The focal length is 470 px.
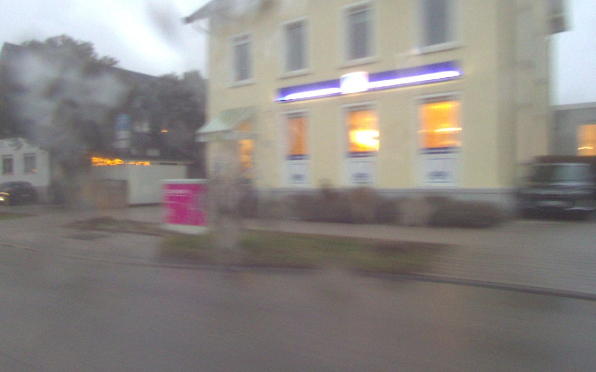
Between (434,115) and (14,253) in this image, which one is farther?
(434,115)

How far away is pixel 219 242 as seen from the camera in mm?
10356

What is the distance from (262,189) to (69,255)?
965cm

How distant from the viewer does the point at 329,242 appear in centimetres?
1059

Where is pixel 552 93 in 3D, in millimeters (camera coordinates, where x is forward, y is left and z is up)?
(23176, -12018, 4299)

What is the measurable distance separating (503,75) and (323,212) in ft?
21.5

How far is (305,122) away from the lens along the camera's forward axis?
18344 mm

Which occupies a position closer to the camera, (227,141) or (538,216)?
(538,216)

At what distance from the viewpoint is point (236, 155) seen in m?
20.2

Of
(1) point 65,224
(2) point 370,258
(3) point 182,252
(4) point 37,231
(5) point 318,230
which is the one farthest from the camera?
(1) point 65,224

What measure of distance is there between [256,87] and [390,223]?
878 cm

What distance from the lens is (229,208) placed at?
9860 millimetres

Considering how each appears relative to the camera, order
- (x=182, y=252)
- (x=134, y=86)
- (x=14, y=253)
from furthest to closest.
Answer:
(x=134, y=86) > (x=14, y=253) > (x=182, y=252)

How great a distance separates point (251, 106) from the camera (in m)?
19.3

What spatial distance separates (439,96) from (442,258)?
7847mm

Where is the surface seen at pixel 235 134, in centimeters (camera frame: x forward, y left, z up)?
(1796, 243, 193)

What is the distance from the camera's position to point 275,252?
379 inches

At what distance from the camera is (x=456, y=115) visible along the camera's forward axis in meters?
14.9

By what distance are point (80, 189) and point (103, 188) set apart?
727cm

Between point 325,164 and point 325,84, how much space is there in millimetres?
2900

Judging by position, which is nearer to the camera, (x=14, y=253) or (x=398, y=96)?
(x=14, y=253)

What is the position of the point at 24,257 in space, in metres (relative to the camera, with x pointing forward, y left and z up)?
(9.99, 6.13, -1.57)

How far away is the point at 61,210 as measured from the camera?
24.8 m
